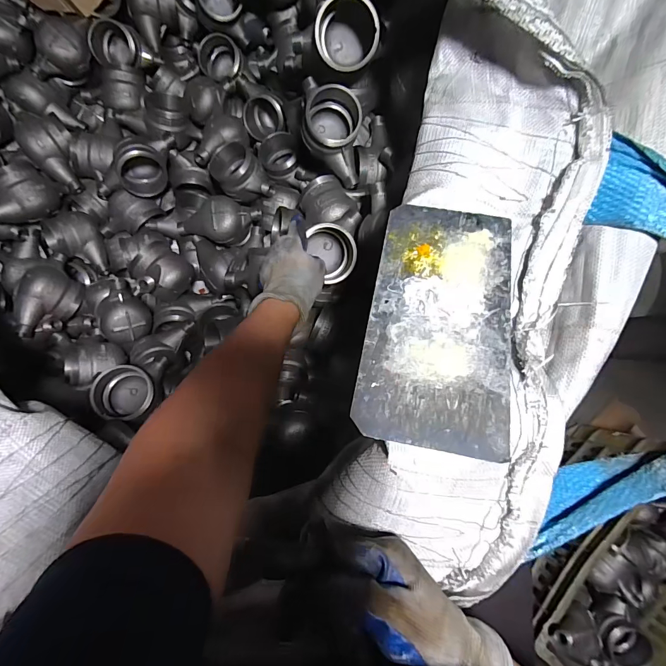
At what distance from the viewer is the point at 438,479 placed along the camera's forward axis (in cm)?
27.7

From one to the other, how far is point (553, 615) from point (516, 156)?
78.5 centimetres

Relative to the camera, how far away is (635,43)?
0.34 meters

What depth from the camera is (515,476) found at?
0.30m

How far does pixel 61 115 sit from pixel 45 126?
65mm

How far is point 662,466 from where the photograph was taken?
1.104 feet

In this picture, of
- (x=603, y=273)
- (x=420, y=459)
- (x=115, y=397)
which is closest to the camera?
(x=420, y=459)

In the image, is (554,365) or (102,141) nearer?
(554,365)

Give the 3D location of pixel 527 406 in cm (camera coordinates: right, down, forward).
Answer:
(15.0, 5.7, 28.7)

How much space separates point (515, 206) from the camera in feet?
1.20

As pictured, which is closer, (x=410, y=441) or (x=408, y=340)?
(x=410, y=441)

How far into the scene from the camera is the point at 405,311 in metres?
0.33

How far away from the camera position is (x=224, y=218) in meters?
0.66

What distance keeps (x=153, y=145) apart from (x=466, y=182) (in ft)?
1.80

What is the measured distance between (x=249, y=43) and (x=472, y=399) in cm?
77.3

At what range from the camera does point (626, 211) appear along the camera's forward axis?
31.2 cm

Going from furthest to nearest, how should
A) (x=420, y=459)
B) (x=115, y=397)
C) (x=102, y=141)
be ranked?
(x=102, y=141)
(x=115, y=397)
(x=420, y=459)

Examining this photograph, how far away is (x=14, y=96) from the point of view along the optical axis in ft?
2.11

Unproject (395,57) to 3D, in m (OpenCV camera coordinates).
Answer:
(0.083, -0.362, 0.489)

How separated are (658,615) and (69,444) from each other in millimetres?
1254

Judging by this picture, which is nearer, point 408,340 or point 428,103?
point 408,340

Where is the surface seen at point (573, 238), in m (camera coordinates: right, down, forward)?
(0.218, -0.086, 0.338)

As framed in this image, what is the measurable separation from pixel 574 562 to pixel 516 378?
2.118 ft
